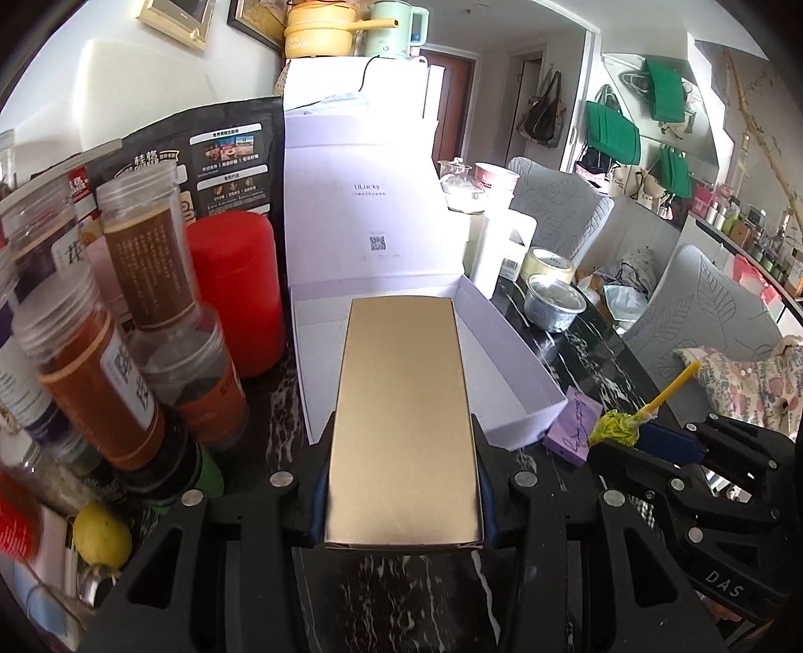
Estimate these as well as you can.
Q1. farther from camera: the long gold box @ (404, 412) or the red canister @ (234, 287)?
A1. the red canister

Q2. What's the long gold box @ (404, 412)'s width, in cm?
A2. 4.3 cm

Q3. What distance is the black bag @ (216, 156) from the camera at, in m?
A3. 0.244 m

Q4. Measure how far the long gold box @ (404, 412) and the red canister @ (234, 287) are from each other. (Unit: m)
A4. 0.199 m

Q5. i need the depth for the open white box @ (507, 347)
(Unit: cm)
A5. 32.4 cm

